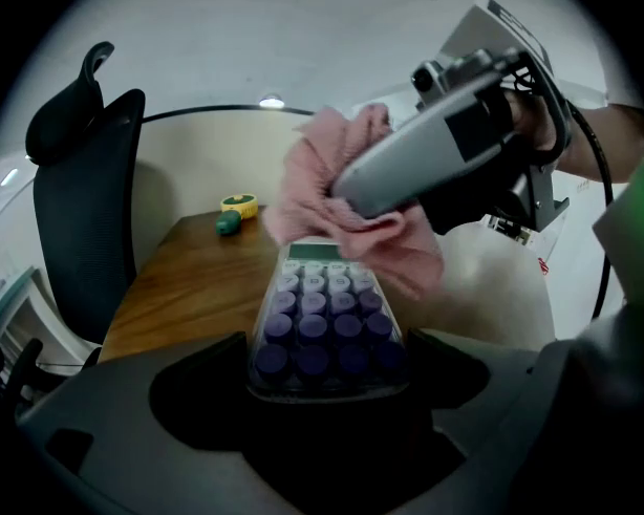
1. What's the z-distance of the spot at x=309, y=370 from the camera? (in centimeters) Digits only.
6.4
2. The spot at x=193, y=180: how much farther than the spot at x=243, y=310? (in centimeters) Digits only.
18.5
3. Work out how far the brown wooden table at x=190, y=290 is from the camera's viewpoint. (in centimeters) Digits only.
13.7
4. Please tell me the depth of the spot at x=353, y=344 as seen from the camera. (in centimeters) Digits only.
7.8
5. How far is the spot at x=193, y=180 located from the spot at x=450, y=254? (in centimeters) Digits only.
58.5
